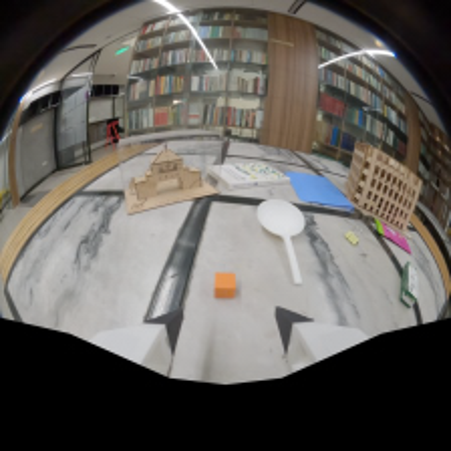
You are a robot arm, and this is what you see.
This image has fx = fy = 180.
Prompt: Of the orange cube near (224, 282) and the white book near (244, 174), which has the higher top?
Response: the white book

